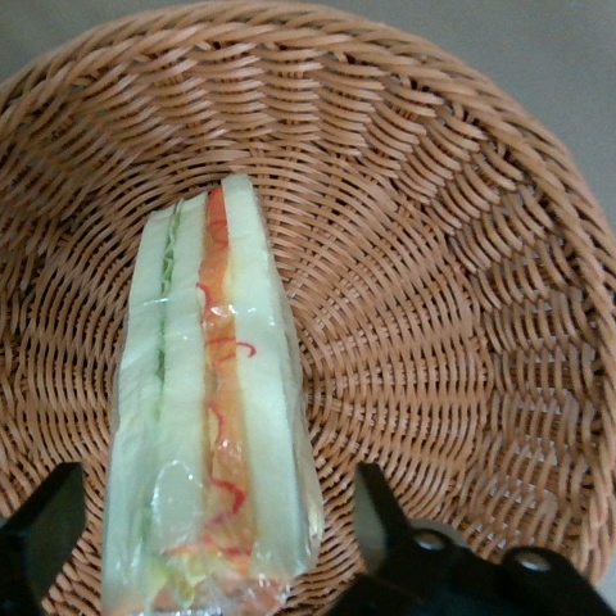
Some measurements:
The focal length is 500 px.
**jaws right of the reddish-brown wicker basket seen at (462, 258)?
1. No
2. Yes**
1

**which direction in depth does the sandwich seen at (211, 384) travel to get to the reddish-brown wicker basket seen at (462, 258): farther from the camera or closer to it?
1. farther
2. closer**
1

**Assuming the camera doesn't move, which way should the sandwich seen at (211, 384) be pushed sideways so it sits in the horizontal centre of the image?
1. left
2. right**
2

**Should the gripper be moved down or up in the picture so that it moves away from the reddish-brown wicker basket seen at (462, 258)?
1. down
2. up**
1

